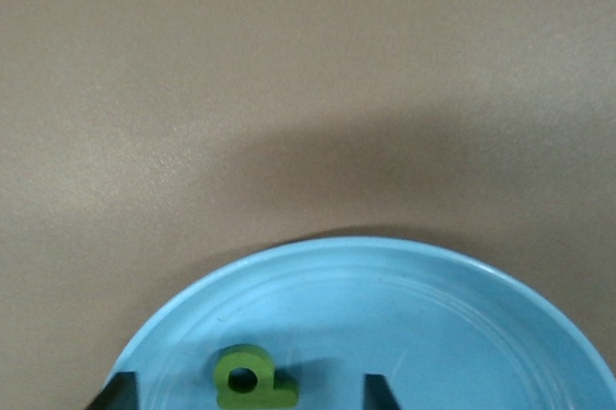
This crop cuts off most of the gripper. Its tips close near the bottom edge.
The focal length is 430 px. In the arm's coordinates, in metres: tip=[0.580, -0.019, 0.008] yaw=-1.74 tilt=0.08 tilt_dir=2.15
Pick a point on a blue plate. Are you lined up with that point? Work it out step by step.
Blue plate: pixel (480, 359)
Where the gripper would land: (249, 402)
Offset right in the picture ≈ 0.090 m
Offset up in the picture ≈ 0.013 m
Picture right, in the arm's axes = (cos(yaw), sin(yaw)) = (cos(-1.74), sin(-1.74)) = (-0.168, -0.986)
Picture up, in the arm's axes = (-sin(yaw), cos(yaw)) = (0.986, -0.168)
Move = offset right × picture right + offset up × picture up = 0.090 × (-0.168, -0.986) + 0.013 × (0.986, -0.168) = (-0.002, -0.091) m
Target = tip + move = (0.580, -0.019) + (-0.002, -0.091) = (0.578, -0.110) m
Length of the move = √((-0.002)² + (-0.091)²) = 0.091 m
Lined up (within 0.02 m)? 0.091 ≥ 0.02, so no
